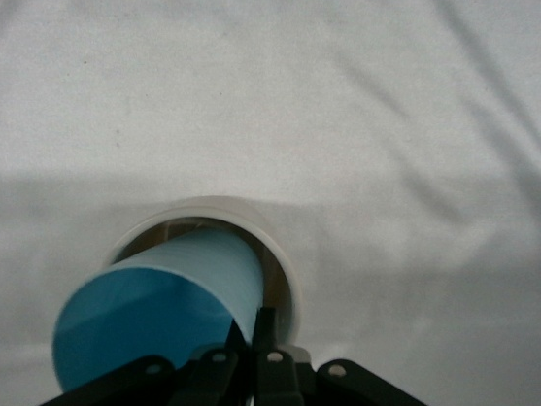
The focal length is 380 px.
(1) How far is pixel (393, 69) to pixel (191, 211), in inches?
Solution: 6
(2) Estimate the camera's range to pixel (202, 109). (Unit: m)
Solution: 0.24
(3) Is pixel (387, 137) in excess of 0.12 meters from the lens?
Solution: yes
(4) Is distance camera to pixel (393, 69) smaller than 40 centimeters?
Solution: yes
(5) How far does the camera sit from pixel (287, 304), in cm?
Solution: 22
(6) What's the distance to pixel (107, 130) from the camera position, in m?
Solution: 0.24
